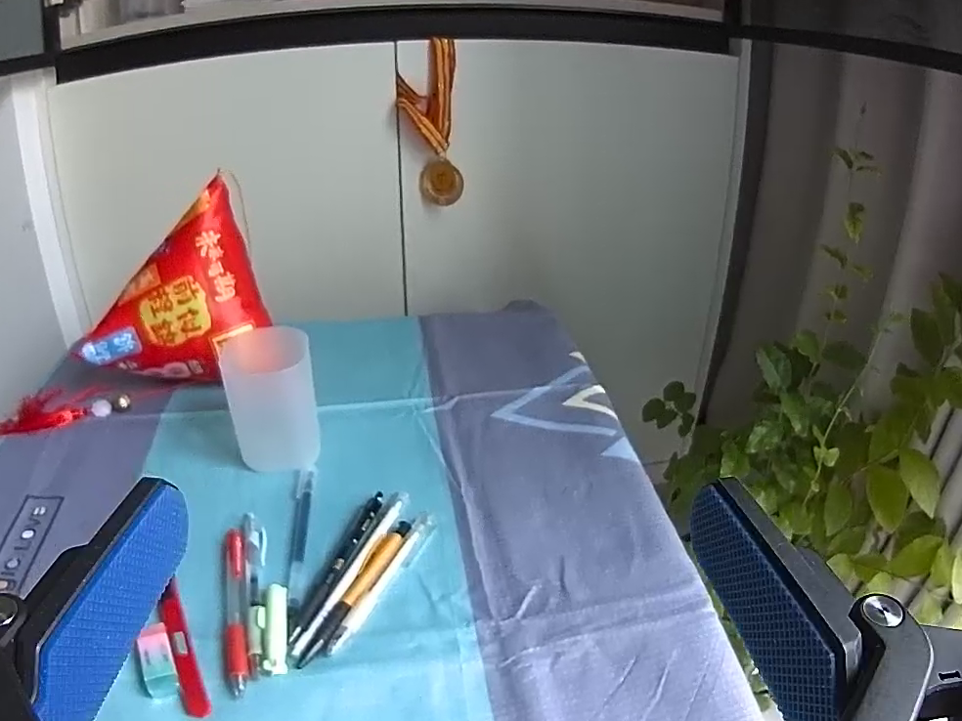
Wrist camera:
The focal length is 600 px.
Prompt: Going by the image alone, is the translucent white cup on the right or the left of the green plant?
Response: left

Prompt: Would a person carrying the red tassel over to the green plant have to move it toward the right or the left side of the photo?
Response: right

